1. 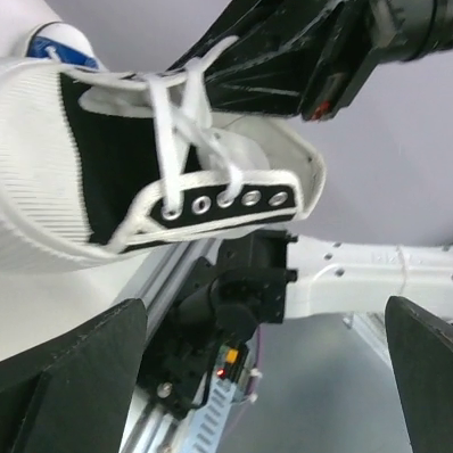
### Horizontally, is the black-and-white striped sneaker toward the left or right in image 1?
left

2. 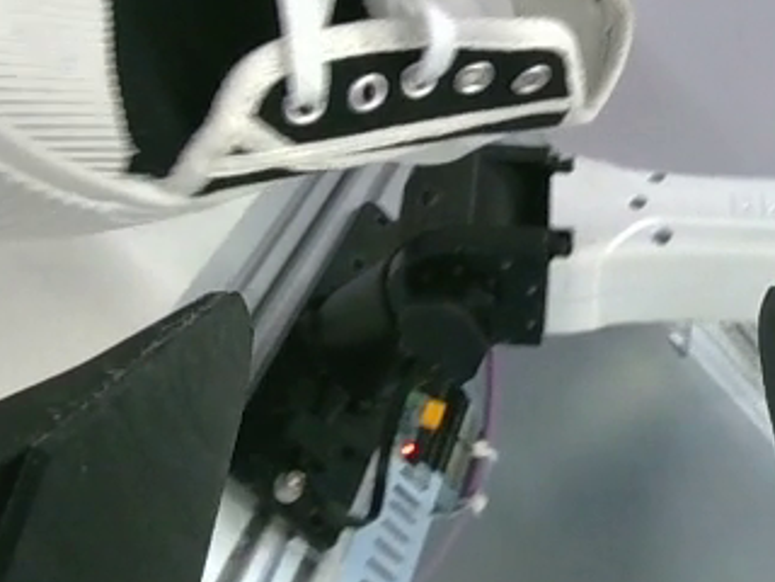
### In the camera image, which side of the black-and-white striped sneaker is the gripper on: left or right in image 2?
right

